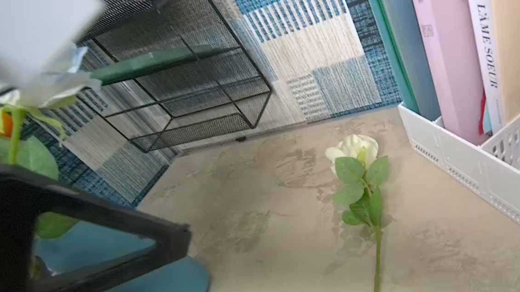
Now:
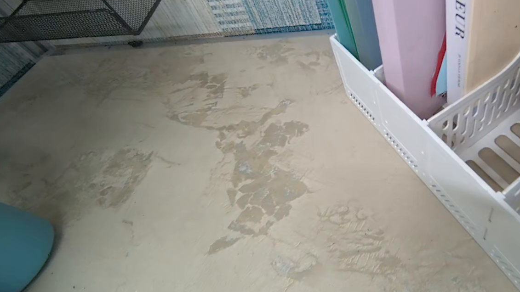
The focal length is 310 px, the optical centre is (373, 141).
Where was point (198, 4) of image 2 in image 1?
[289, 102]
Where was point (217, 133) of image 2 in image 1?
[316, 190]
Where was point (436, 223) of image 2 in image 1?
[501, 228]
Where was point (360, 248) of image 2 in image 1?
[443, 254]
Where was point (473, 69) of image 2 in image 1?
[508, 107]
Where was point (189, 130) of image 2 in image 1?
[294, 191]
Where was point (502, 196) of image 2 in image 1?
out of view
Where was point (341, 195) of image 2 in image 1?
[421, 219]
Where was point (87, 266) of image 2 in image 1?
out of view
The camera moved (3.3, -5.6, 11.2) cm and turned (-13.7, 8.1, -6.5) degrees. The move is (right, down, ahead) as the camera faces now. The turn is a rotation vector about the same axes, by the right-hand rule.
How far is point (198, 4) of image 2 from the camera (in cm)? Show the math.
In image 1: (289, 102)
Lens distortion: small, but non-square pixels can throw off triangulation
Depth ≈ 55.6 cm
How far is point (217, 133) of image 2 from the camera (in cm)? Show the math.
In image 1: (316, 190)
Lens distortion: small
Corrected for the turn = (316, 190) rotated by (13.7, -8.1, 6.5) degrees = (268, 106)
Disparity in x = 268 − 217 = 51 px
Pixels from centre = 268 − 373 = -105 px
Depth = (focal length × move right − pixels from centre × move ahead) ÷ disparity = (310 × 3.3 − (-105) × 11.2) ÷ 51 = (1023 − (-1176)) ÷ 51 = 2199 ÷ 51 = 43.1 cm
